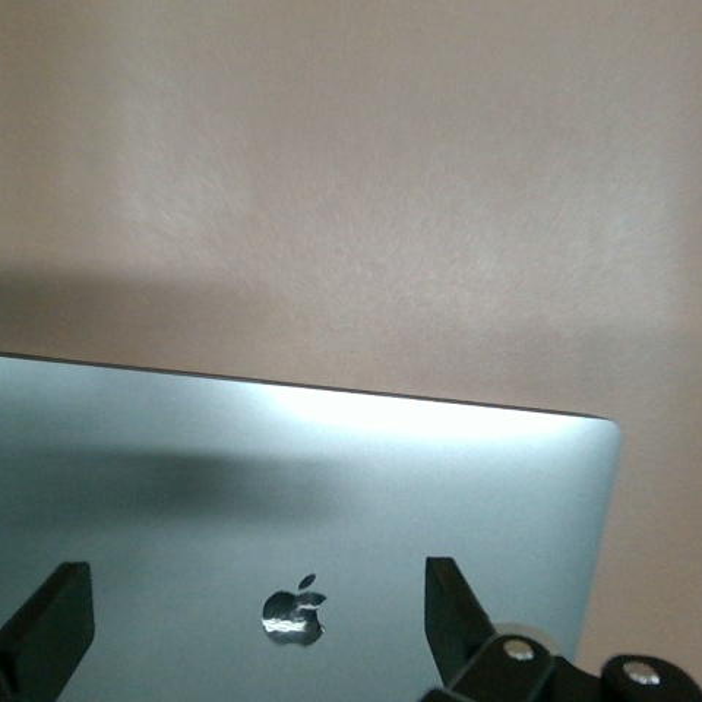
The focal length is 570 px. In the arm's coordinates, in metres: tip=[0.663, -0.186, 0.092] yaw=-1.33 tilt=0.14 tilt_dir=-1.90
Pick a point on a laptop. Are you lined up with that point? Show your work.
Laptop: pixel (255, 522)
Spot straight below the gripper: (249, 462)
Error right in the picture ≈ 0.001 m
Error up in the picture ≈ -0.029 m
Picture right, in the arm's axes = (cos(yaw), sin(yaw)) = (cos(-1.33), sin(-1.33)) = (0.238, -0.971)
Picture up, in the arm's axes = (-sin(yaw), cos(yaw)) = (0.971, 0.238)
Move = error right × picture right + error up × picture up = 0.001 × (0.238, -0.971) + (-0.029) × (0.971, 0.238) = (-0.028, -0.008) m
Target = tip + move = (0.663, -0.186) + (-0.028, -0.008) = (0.635, -0.194) m
Length of the move = √((-0.028)² + (-0.008)²) = 0.029 m
Lined up (within 0.02 m)? 0.029 ≥ 0.02, so no
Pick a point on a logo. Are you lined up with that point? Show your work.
Logo: pixel (290, 614)
Spot straight below the gripper: (249, 462)
Error right in the picture ≈ 0.016 m
Error up in the picture ≈ -0.076 m
Picture right, in the arm's axes = (cos(yaw), sin(yaw)) = (cos(-1.33), sin(-1.33)) = (0.238, -0.971)
Picture up, in the arm's axes = (-sin(yaw), cos(yaw)) = (0.971, 0.238)
Move = error right × picture right + error up × picture up = 0.016 × (0.238, -0.971) + (-0.076) × (0.971, 0.238) = (-0.070, -0.034) m
Target = tip + move = (0.663, -0.186) + (-0.070, -0.034) = (0.593, -0.220) m
Length of the move = √((-0.070)² + (-0.034)²) = 0.078 m
Lined up (within 0.02 m)? 0.078 ≥ 0.02, so no
